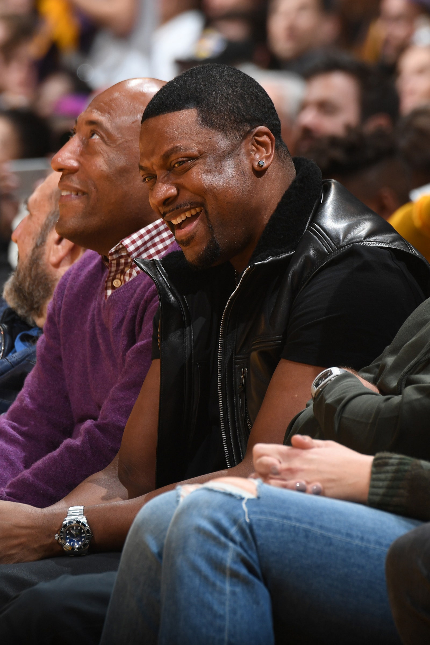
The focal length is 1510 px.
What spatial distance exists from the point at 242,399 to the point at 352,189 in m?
3.79

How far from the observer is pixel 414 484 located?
236cm

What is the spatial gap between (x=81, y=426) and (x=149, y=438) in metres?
0.71

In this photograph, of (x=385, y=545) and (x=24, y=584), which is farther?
(x=24, y=584)

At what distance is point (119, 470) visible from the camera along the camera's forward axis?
397 cm

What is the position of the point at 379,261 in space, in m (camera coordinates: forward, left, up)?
(3.50, -0.38, 0.14)

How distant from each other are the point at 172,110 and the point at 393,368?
1135 mm

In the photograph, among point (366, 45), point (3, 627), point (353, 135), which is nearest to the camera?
point (3, 627)

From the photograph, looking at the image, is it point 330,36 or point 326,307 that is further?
point 330,36

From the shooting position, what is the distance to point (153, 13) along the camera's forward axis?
13.0 m

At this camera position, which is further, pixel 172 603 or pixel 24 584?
pixel 24 584

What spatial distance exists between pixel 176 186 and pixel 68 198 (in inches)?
43.1

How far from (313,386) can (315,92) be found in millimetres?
7629

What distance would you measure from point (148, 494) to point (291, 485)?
3.53 feet

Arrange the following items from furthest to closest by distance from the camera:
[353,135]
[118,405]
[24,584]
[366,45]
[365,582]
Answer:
[366,45] > [353,135] > [118,405] > [24,584] > [365,582]

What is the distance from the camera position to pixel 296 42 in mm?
11523

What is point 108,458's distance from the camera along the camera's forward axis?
14.0 feet

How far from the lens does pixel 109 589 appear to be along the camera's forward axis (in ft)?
9.41

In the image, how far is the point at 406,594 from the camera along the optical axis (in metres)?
2.06

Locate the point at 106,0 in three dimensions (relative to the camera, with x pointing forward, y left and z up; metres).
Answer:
(13.27, 0.96, 2.83)

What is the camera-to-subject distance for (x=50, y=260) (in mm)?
5836

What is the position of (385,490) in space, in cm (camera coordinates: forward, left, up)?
(243, -27, -27)

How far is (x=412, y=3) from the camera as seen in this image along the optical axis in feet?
33.9
